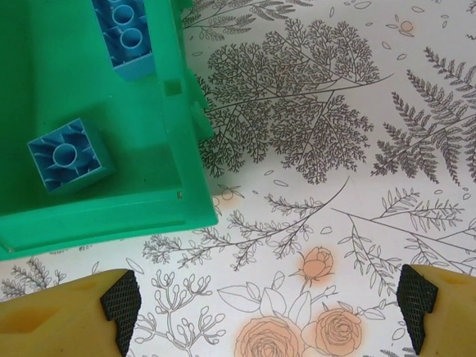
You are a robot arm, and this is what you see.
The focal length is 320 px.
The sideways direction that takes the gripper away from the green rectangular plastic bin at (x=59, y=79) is right.
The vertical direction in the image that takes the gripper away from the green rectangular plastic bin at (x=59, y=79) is down.
